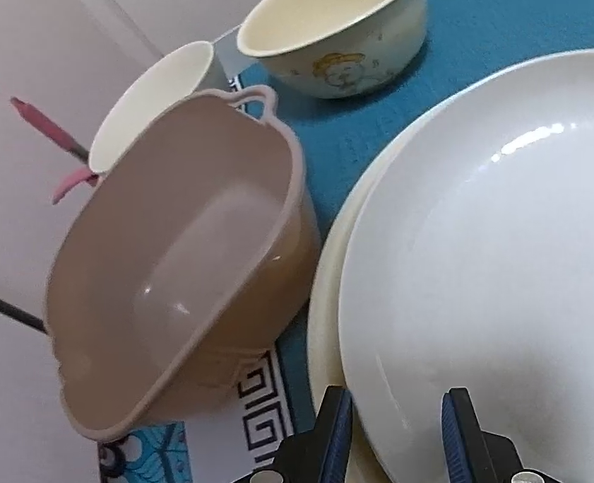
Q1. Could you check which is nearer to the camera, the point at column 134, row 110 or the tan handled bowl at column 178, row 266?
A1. The tan handled bowl at column 178, row 266.

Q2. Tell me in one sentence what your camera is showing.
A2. It shows a white plate resting on a cream one, next to a pinkish-tan basin and a couple of pale bowl-like containers on a patterned surface.

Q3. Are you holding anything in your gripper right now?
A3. No, the gripper's jaws are open with nothing held between them.

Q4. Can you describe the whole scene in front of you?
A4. A glossy white plate lies on a cream plate at the right, with the two dark jaws of the gripper in front of it. To the left is an empty pinkish-tan basin with a small loop handle, and behind it are a whitish container and a cream bowl with a cartoon figure on its side. The surface below is mostly blue-teal, with a black-and-white key pattern showing near the basin, and there is a pale wall on the left.

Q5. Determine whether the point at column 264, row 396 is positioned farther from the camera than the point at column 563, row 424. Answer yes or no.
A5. Yes.

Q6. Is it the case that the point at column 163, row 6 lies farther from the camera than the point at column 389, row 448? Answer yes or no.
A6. Yes.

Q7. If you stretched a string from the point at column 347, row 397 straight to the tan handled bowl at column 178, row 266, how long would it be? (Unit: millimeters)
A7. 168mm.

